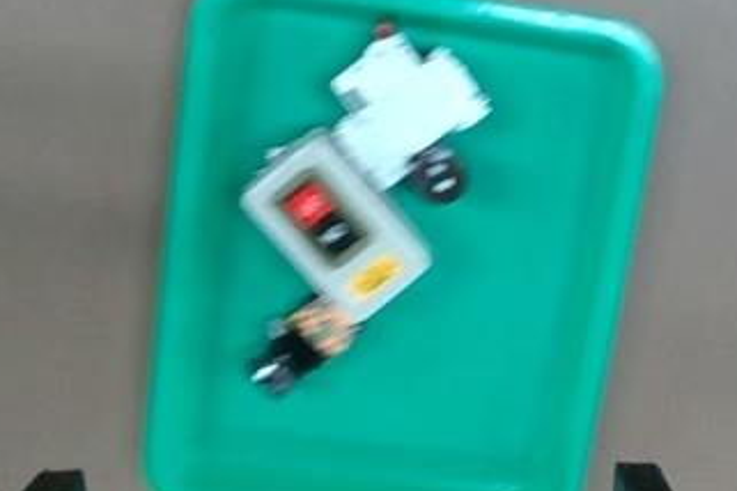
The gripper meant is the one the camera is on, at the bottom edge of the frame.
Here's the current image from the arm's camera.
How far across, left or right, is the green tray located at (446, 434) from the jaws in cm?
Right 3.2cm
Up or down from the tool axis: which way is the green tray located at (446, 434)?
Down
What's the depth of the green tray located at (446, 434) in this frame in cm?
56.2cm
